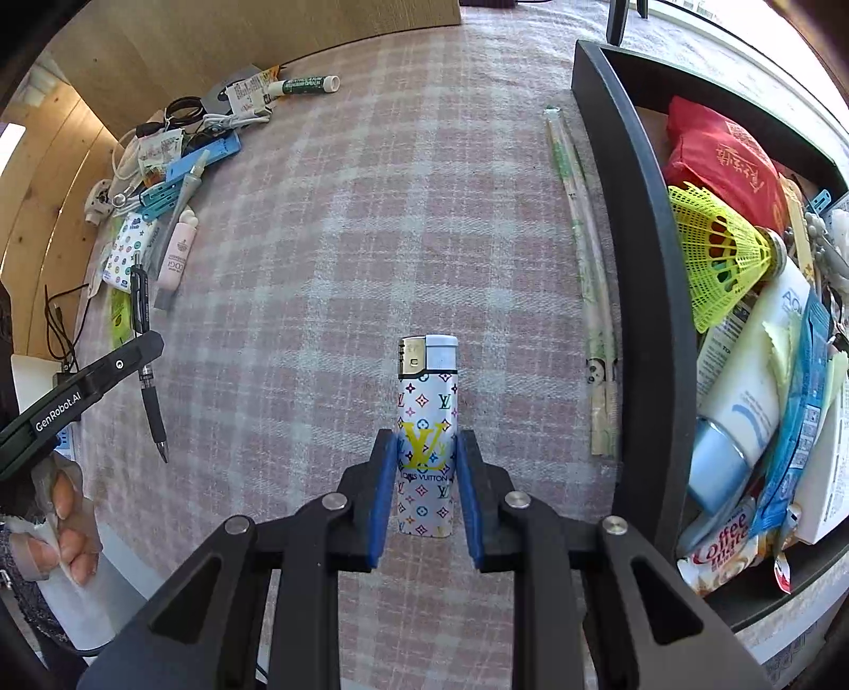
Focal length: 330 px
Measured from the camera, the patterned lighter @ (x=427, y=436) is 11 cm away.
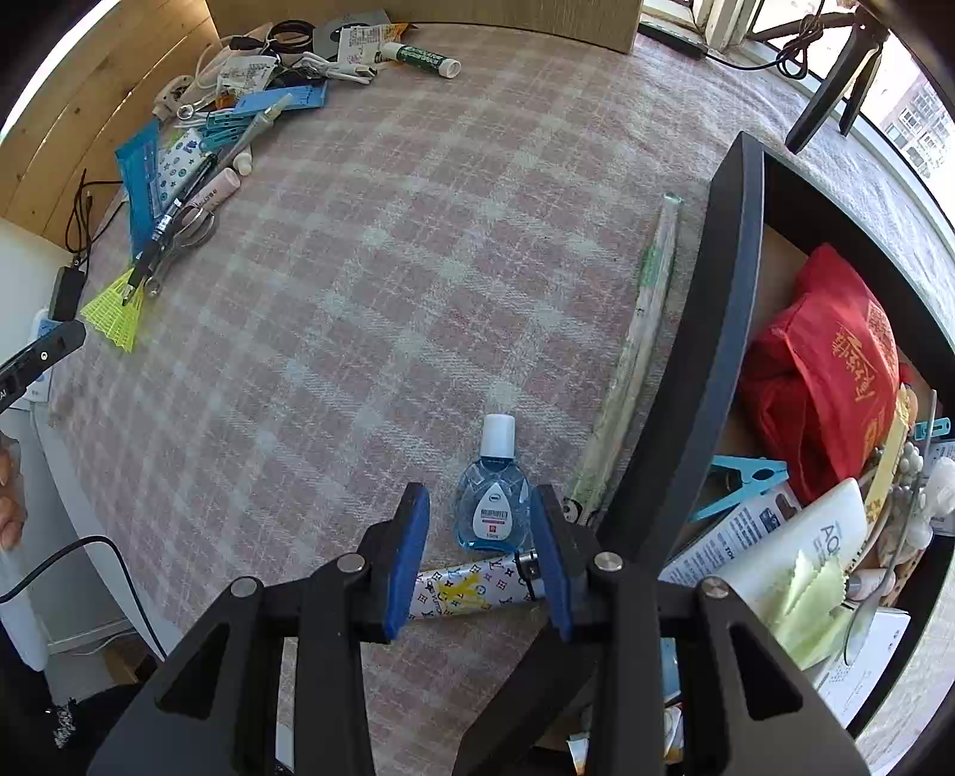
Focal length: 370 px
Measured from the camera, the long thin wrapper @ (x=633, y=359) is 15 cm away.
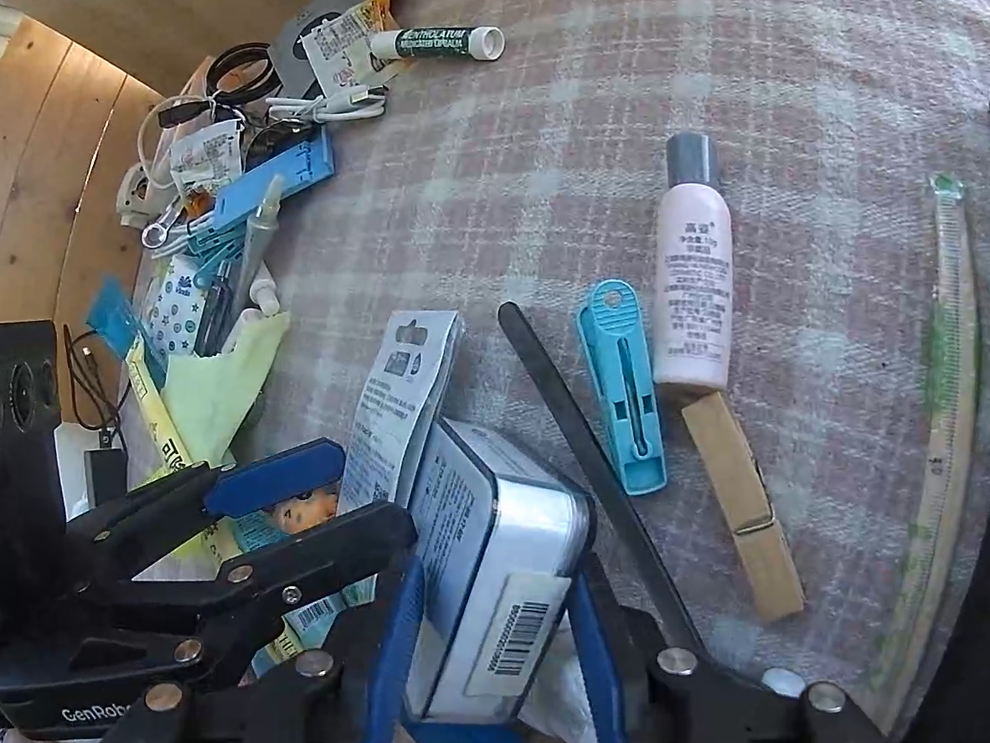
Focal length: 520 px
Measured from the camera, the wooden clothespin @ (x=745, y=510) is 11 cm away.
